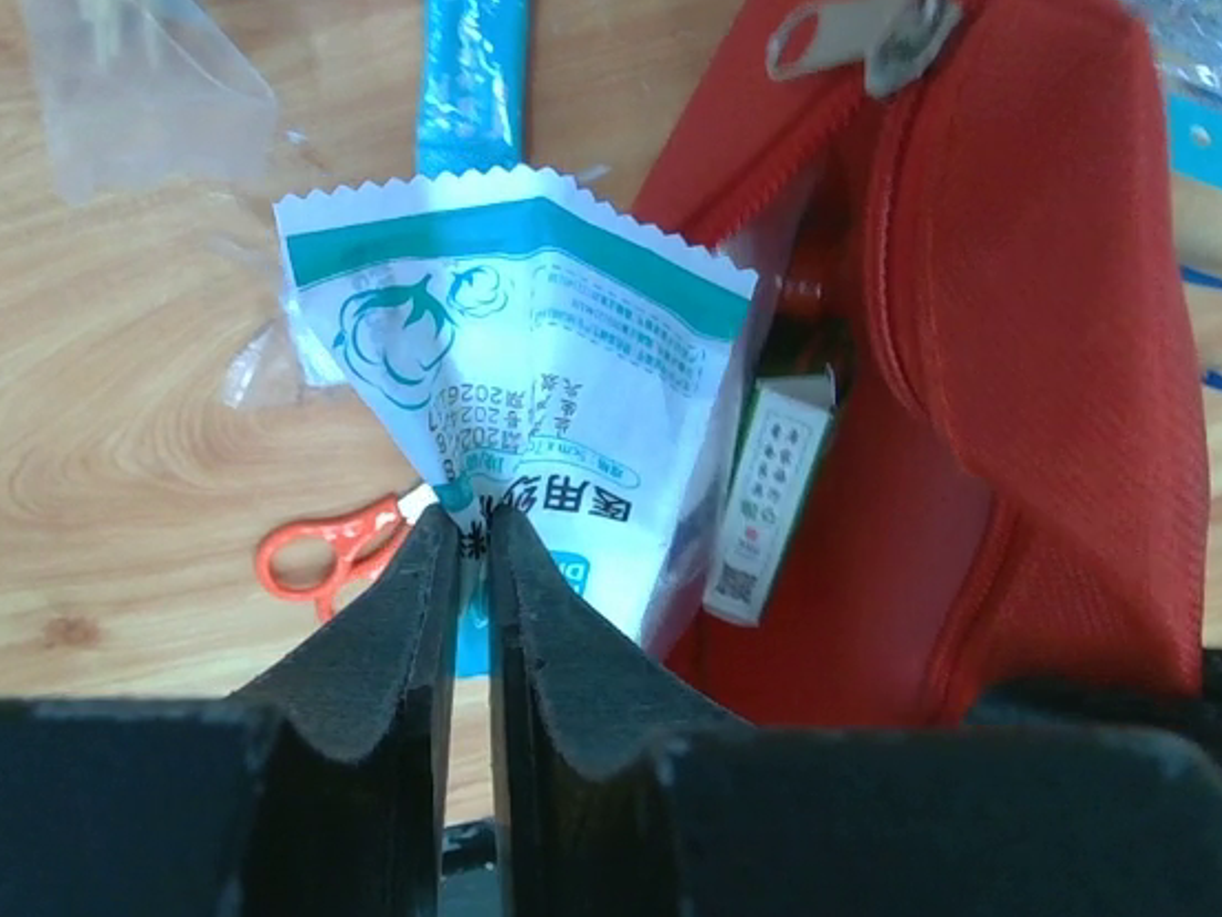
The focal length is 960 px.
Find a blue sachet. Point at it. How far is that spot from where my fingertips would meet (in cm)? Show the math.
Where the fingertips would meet: at (472, 527), depth ≈ 14.9 cm
Blue sachet: at (473, 9), depth ≈ 20.5 cm
Ahead = object depth − fingertip depth = 20.5 − 14.9 = 5.6 cm
Right of the fingertips ≈ 0.0 cm
Down from the fingertips ≈ -10.5 cm
Distance = √(ahead² + right² + down²) = √(5.6² + 0.0² + (-10.5)²) = 11.9 cm
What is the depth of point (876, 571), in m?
0.152
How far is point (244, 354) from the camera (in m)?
0.244
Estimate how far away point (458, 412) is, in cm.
12.5
